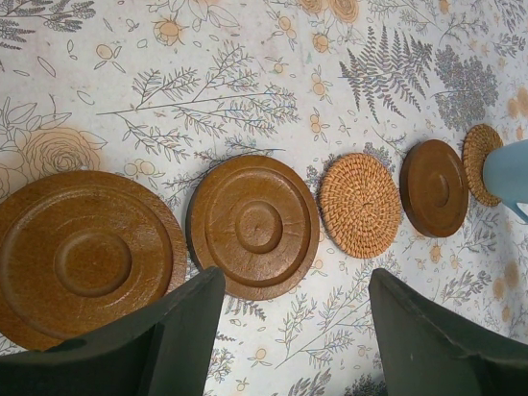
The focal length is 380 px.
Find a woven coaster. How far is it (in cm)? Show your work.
Pixel: (358, 194)
Edges: (348, 154), (374, 256)
Size in the image = √((374 − 348)² + (256 − 154)²) = 105 px
Actual size ≈ 9.8 cm
Distance = focal length × actual size ÷ size in the image = 380 × 9.8 ÷ 105 = 35.5 cm
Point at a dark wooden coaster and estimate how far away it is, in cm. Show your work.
Pixel: (252, 225)
Edges: (205, 178), (305, 274)
Size in the image = √((305 − 205)² + (274 − 178)²) = 139 px
Actual size ≈ 10.7 cm
Distance = focal length × actual size ÷ size in the image = 380 × 10.7 ÷ 139 = 29.3 cm
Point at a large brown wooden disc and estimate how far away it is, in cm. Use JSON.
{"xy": [89, 246], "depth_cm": 22.0}
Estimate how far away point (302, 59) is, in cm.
32.6
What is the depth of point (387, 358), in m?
0.124
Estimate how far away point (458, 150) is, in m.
0.455
